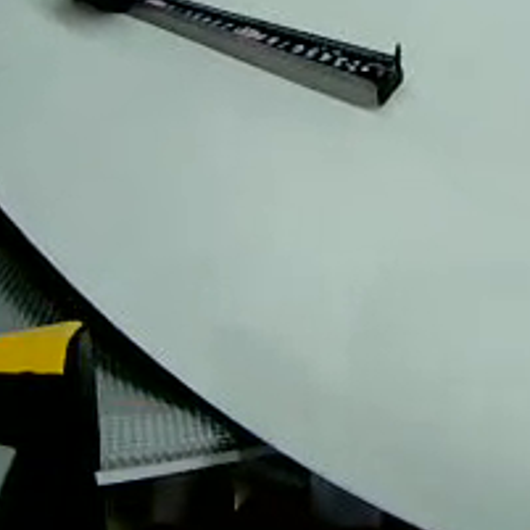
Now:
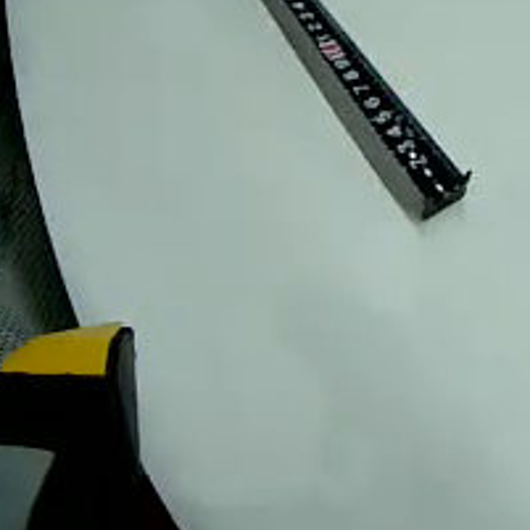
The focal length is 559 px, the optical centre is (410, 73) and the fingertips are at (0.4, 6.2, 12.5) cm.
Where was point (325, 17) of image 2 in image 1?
[232, 16]
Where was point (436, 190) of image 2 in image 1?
[379, 76]
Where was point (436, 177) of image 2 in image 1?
[374, 68]
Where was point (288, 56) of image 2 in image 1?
[212, 56]
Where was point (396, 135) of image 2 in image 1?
[329, 58]
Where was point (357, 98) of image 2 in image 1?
[286, 53]
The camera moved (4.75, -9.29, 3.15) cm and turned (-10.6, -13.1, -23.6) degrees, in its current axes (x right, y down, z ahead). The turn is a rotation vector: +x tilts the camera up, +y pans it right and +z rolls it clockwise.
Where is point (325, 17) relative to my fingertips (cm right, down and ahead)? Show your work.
Same point in image 1: (232, 16)
Lens distortion: small
Without the rotation = (232, 16) rotated by (10.6, 13.1, 23.6) degrees = (416, -127)
Disparity in y = -127 − 17 = -144 px
Pixels from centre = -127 − 73 = -200 px
Depth = (focal length × move down − pixels from centre × move ahead) ÷ disparity = (559 × (-9.29) − (-200) × 3.15) ÷ (-144) = (-5193.11 − (-630)) ÷ (-144) = -4563.11 ÷ (-144) = 31.7 cm
Right of the camera = (x − centre x) × depth ÷ focal length = (325 − 410) × 31.7 ÷ 559 = -4.8 cm
Down from the camera = (y − centre y) × depth ÷ focal length = (17 − 73) × 31.7 ÷ 559 = -3.2 cm
From the fingertips = (right, down, depth) − fingertips = (-4.8, -3.2, 31.7) − (0.4, 6.2, 12.5) = (-5.2, -9.4, 19.2) cm
Between the fingers? no
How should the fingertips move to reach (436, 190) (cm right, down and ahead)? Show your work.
Same point in image 1: (379, 76)
Lens distortion: small
Without the rotation = (379, 76) rotated by (10.6, 13.1, 23.6) degrees = (528, -13)
Disparity in y = -13 − 190 = -203 px
Pixels from centre = -13 − 73 = -86 px
Depth = (focal length × move down − pixels from centre × move ahead) ÷ disparity = (559 × (-9.29) − (-86) × 3.15) ÷ (-203) = (-5193.11 − (-270.9)) ÷ (-203) = -4922.21 ÷ (-203) = 24.2 cm
Right of the camera = (x − centre x) × depth ÷ focal length = (436 − 410) × 24.2 ÷ 559 = 1.1 cm
Down from the camera = (y − centre y) × depth ÷ focal length = (190 − 73) × 24.2 ÷ 559 = 5.1 cm
From the fingertips = (right, down, depth) − fingertips = (1.1, 5.1, 24.2) − (0.4, 6.2, 12.5) = (0.7, -1.1, 11.7) cm
Between the fingers? no
